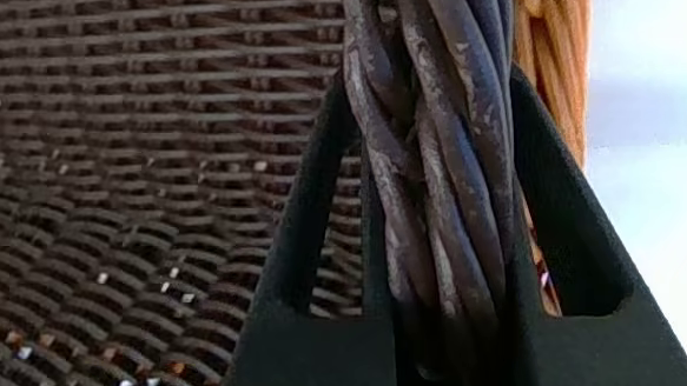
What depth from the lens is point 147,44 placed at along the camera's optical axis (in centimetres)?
21.7

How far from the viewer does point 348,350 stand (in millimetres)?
81

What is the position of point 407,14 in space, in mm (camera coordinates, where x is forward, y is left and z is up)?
(79, -7, 19)

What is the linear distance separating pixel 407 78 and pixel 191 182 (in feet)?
0.520

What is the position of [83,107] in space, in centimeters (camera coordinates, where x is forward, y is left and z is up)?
(23.7, 8.1, 2.7)

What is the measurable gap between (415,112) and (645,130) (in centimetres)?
18.4

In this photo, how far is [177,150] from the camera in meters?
0.230

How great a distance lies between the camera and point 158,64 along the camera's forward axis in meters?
0.219

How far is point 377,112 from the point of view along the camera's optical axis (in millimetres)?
85

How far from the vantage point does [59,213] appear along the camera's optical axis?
24.4 centimetres

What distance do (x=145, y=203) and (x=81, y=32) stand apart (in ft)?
0.183

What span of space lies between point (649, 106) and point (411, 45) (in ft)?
0.603

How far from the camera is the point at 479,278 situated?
85 millimetres

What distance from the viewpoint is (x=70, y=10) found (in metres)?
0.222

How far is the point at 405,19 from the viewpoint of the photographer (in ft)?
0.260

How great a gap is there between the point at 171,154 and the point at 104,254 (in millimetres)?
35

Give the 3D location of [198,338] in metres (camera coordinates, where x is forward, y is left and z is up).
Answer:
(0.199, 0.037, -0.036)
